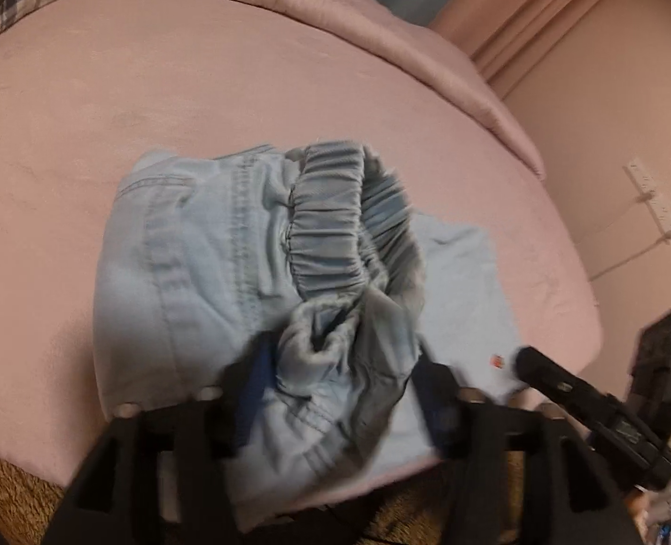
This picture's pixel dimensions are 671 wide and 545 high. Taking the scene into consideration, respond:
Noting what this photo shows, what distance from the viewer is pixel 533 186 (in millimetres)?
700

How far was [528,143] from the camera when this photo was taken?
751 millimetres

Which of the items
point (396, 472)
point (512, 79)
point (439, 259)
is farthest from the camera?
point (512, 79)

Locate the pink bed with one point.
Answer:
(108, 77)

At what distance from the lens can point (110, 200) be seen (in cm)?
11.9

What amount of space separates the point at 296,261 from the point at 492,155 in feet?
2.110

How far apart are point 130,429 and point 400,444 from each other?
138 mm

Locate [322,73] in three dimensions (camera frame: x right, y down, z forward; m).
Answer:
(-0.020, -0.266, 0.321)

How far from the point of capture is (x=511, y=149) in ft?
2.422

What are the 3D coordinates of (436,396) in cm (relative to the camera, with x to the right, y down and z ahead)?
(2.9, 3.7, 7.6)

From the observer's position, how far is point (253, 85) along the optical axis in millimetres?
232

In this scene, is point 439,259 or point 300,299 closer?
point 300,299

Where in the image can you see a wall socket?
(653, 204)

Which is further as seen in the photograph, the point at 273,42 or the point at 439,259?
the point at 273,42

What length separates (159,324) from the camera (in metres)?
0.104

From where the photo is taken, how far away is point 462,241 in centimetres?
27.2

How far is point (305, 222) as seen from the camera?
0.402 feet

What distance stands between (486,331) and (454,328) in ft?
0.150

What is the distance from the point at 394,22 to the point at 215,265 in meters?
1.132
